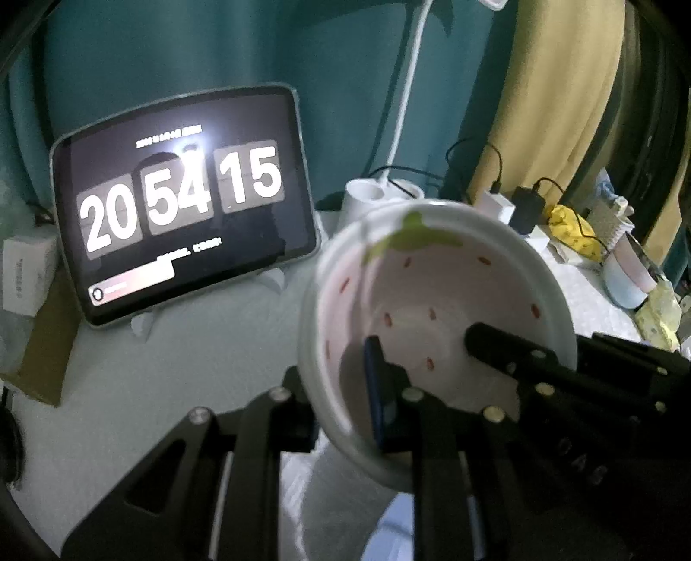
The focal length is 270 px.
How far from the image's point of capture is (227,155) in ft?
0.64

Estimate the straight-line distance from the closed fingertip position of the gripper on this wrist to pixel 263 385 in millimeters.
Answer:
85

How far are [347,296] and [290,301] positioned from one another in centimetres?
13.0

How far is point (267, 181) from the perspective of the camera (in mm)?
220

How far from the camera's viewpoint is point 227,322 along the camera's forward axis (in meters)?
0.21

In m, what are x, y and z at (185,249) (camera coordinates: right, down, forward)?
(-0.133, -0.024, 0.195)

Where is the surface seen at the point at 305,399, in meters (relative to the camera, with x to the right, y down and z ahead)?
(-0.012, 0.039, 0.078)

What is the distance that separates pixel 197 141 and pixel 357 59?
0.548 feet

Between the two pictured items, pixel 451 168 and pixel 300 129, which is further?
pixel 451 168

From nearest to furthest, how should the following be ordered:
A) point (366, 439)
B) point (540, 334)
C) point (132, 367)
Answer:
point (366, 439)
point (540, 334)
point (132, 367)

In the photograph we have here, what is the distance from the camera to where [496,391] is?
0.349 feet

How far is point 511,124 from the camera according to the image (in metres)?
0.25

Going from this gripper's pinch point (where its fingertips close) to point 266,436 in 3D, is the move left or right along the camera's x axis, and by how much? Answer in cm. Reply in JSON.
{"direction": "left", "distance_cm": 2.0}

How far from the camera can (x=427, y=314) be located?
0.14 meters

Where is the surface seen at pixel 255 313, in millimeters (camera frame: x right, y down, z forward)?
(-76, 30, 220)

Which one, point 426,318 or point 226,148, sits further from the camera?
point 226,148

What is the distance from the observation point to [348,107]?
9.06 inches

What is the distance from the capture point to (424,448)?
0.05 m

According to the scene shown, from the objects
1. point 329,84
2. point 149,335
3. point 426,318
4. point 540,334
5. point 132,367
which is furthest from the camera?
point 329,84

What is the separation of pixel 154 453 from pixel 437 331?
13.7cm

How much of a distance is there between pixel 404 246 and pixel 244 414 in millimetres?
101

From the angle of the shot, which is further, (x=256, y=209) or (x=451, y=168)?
(x=451, y=168)

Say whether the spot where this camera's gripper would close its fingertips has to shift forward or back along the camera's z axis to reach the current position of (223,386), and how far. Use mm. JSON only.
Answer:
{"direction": "forward", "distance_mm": 39}

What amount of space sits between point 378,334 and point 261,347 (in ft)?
0.36

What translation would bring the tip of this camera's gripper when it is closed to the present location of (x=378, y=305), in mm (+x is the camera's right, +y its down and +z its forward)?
(18, -21, 3)

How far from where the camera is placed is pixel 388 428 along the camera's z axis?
6.7cm
